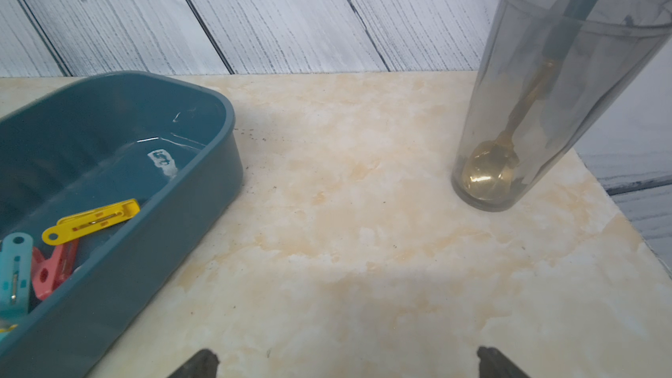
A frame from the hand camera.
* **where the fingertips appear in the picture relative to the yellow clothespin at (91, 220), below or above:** below
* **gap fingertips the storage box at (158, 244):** 14.4 centimeters
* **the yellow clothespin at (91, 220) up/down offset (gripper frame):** down 2.0 centimeters
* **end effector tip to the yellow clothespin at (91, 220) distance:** 23.7 centimeters
